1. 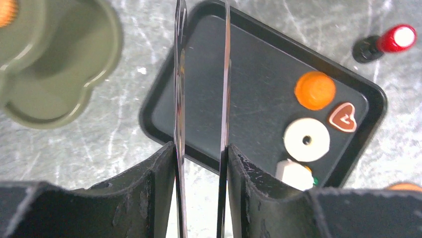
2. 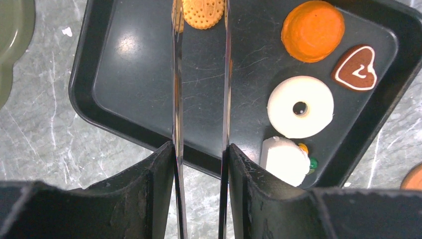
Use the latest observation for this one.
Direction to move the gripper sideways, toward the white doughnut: right.
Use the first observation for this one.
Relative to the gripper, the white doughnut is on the right.
